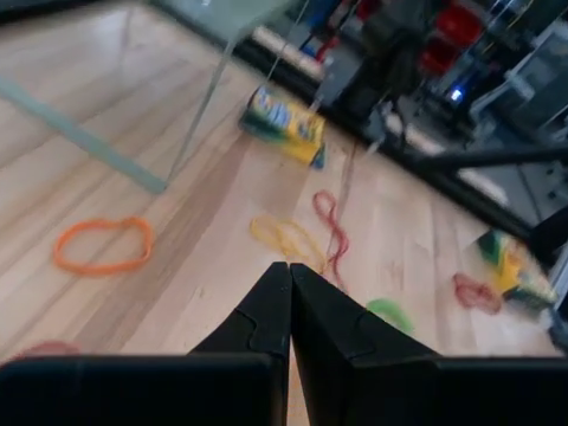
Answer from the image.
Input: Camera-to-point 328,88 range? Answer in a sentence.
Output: Seen from the camera, point 328,88 lies at a depth of 60.3 centimeters.
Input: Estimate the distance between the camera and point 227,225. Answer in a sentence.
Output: The distance between the lens and point 227,225 is 33.5 centimeters.
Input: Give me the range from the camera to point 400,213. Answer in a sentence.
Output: Looking through the camera, point 400,213 is about 50.9 centimeters away.
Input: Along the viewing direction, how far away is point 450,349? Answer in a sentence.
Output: The distance from the camera to point 450,349 comes out to 37.9 centimeters.
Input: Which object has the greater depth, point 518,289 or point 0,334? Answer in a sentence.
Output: Between point 0,334 and point 518,289, the one that lies farther from the camera is point 518,289.
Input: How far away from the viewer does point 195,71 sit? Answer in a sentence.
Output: Point 195,71 lies at roughly 48.3 centimeters from the camera.
